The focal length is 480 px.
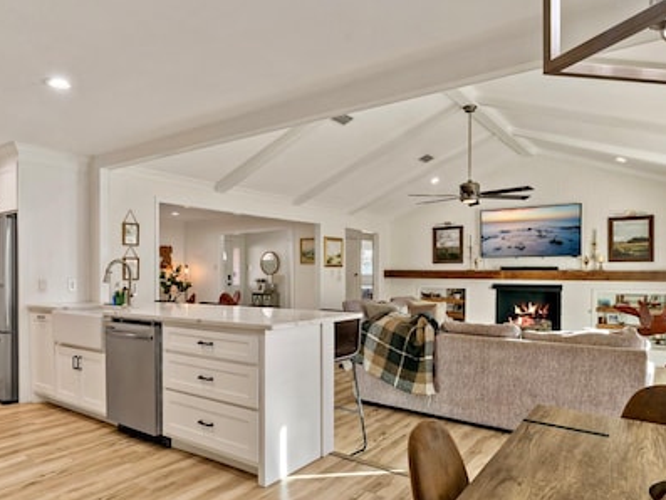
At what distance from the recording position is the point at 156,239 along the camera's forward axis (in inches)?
195

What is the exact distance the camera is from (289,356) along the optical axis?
277 centimetres

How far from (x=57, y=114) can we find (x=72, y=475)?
8.07 feet

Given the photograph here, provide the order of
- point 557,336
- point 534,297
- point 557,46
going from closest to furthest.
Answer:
point 557,46 → point 557,336 → point 534,297

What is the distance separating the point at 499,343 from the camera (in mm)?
3769

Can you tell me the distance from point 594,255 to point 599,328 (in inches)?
49.8

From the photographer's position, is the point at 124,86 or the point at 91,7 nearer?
the point at 91,7

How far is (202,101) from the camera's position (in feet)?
10.6

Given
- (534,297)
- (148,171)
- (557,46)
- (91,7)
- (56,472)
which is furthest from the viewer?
(534,297)

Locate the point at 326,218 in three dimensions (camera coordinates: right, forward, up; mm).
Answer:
(-167, 8270, 513)

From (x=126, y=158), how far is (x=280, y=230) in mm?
5139

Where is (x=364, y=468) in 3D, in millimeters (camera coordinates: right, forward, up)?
(174, 2878, -1309)

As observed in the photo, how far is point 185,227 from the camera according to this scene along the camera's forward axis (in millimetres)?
9999

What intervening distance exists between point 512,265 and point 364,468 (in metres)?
6.57

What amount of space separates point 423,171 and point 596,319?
11.3 feet

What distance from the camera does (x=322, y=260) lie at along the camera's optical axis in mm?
8238

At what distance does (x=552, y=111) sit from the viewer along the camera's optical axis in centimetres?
541

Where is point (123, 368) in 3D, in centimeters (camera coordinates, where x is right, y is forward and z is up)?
(-149, 320, -84)

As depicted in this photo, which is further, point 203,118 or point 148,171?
point 148,171

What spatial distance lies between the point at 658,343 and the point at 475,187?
363 centimetres

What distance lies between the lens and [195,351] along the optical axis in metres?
2.88

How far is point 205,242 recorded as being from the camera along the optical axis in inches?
386
